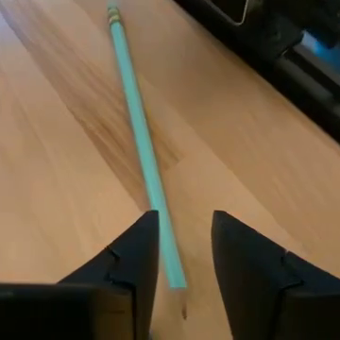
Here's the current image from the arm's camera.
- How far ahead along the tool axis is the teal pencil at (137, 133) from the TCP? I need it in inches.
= 2.7
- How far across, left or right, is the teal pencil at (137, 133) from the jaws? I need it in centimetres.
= 1.9 left
